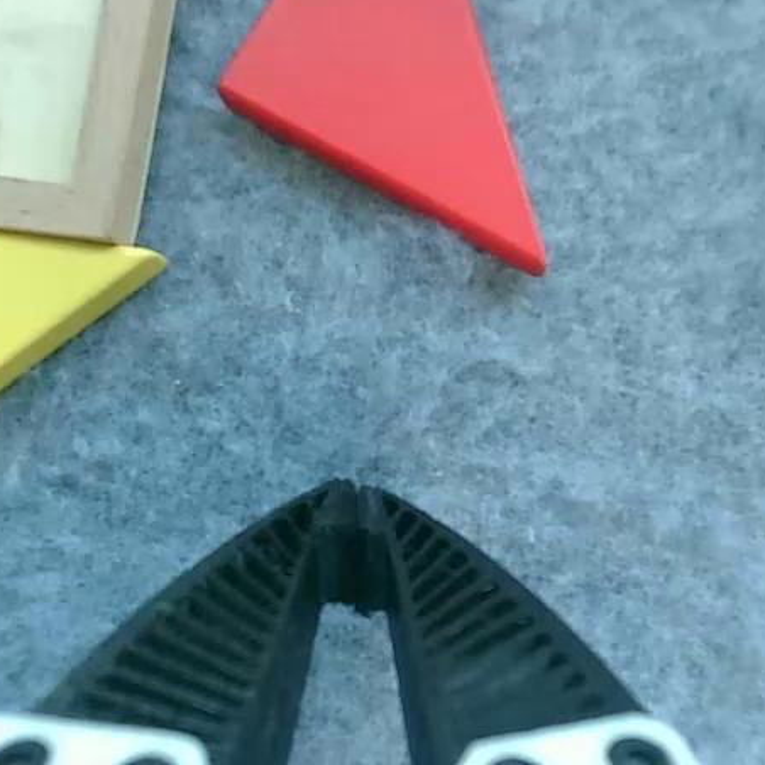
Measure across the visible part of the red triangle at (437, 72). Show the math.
True size ≈ 3.6 cm
Edge pixels: (374, 188), (473, 9)
Size in pixels = √((473 − 374)² + (188 − 9)²) = 205 px
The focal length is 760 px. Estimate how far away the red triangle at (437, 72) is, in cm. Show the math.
Depth = focal length × true size / size in pixels = 760 × 3.6 / 205 = 13.3 cm
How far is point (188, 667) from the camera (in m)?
0.08
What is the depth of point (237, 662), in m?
0.09
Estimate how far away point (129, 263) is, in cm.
13.2
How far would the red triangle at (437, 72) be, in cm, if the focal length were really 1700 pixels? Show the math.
Depth = focal length × true size / size in pixels = 1700 × 3.6 / 205 = 29.9 cm
